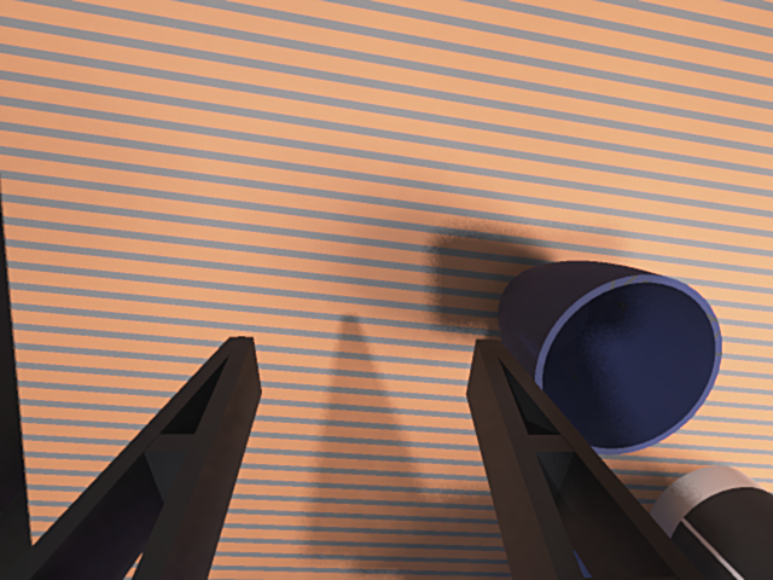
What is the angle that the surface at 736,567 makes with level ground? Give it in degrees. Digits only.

90

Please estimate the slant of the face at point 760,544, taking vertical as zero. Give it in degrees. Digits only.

0

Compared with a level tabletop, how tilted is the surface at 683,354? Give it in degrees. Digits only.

87

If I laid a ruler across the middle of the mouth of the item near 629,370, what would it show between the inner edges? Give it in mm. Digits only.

53

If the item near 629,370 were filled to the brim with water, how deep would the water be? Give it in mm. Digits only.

55

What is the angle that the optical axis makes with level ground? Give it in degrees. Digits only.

74

